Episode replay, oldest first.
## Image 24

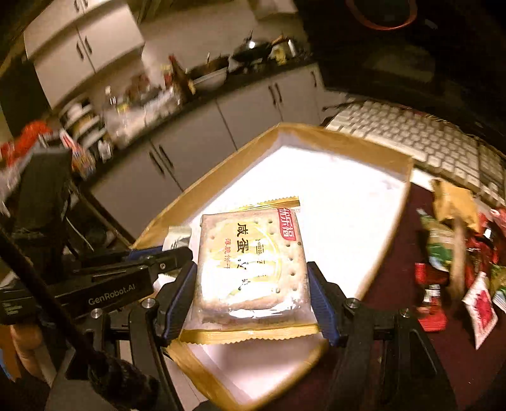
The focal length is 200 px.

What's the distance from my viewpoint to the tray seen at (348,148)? 0.243 m
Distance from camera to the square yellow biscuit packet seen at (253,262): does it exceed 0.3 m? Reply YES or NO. NO
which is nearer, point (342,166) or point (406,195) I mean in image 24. point (406,195)
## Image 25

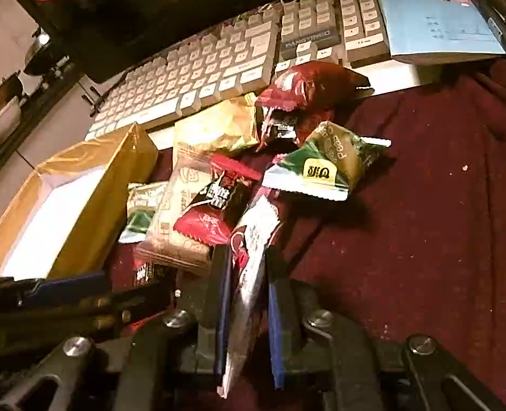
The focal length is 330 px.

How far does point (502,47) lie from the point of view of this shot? 0.150 m
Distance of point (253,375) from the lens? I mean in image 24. 0.118 m
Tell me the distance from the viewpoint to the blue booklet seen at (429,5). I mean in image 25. 0.189 m
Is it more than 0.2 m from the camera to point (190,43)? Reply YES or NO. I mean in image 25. YES
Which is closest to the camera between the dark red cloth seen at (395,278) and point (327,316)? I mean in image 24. point (327,316)
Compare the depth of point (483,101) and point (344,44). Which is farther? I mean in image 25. point (344,44)
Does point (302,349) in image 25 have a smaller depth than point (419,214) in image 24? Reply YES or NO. YES
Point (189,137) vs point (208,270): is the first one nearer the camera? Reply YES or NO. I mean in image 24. NO
